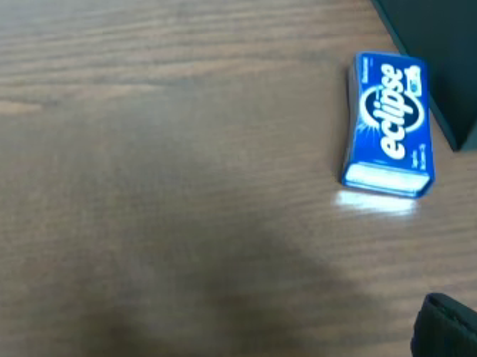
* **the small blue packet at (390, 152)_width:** 4 centimetres
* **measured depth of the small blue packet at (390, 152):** 21 centimetres
